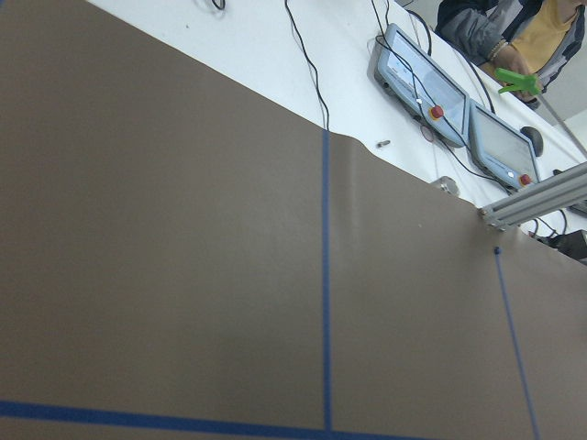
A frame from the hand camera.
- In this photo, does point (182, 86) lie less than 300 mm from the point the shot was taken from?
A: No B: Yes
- A
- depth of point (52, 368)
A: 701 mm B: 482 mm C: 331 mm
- C
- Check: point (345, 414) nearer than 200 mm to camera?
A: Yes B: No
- B
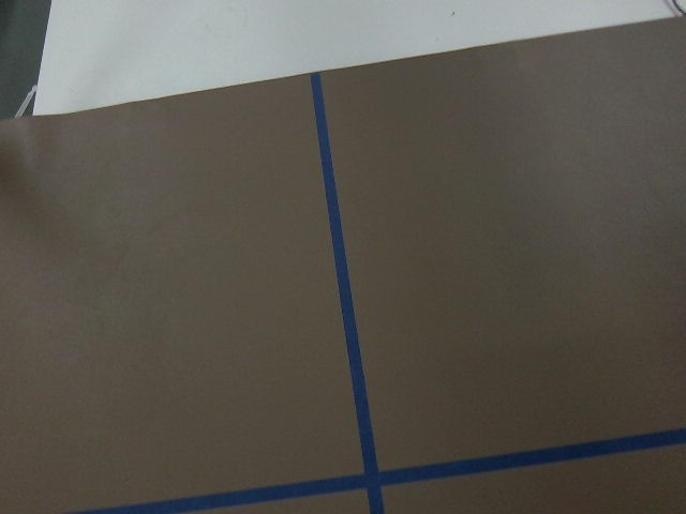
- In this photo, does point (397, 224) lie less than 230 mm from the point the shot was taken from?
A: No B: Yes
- A
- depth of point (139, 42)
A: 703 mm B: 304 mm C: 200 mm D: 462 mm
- A
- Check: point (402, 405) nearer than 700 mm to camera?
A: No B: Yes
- B
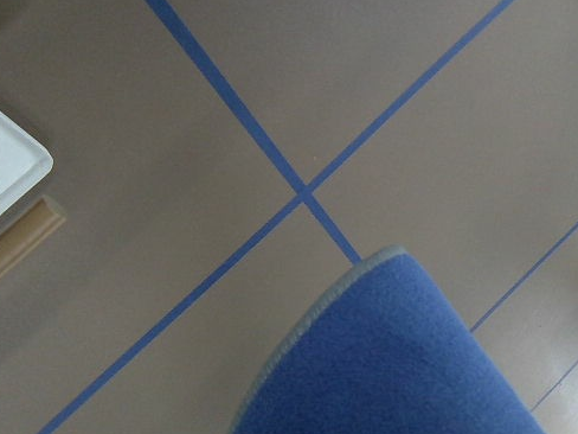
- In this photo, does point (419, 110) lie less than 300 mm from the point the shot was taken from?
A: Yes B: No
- B
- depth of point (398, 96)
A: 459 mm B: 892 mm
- A
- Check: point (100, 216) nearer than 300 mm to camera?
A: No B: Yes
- A
